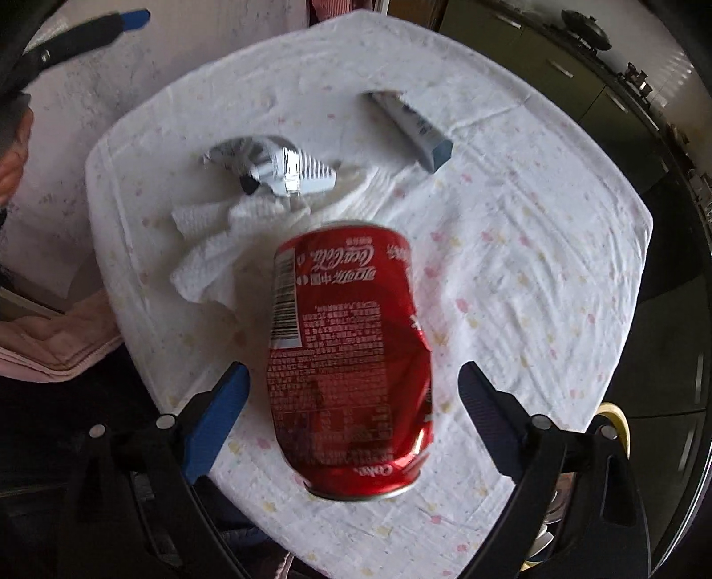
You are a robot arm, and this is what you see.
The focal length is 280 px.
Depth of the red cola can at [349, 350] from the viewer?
9.7 cm
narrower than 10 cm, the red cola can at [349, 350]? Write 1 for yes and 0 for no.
1
